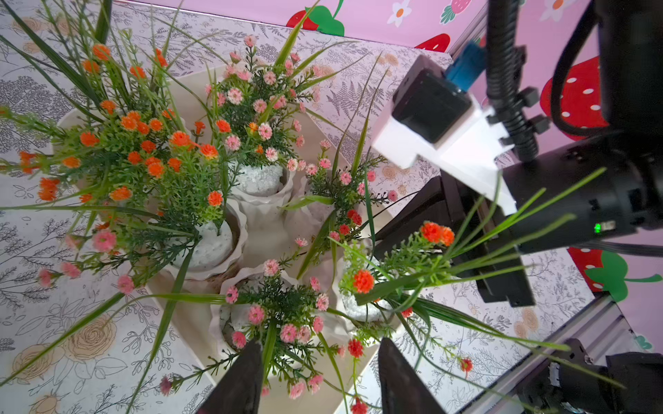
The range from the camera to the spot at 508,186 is 5 inches.
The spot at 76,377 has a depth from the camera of 8 inches.
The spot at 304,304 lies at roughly 7 inches from the camera.
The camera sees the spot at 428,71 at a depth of 4 inches.
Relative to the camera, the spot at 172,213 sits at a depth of 7 inches.
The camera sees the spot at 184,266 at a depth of 7 inches.
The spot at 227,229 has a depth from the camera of 9 inches.
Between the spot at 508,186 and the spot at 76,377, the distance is 15 inches.
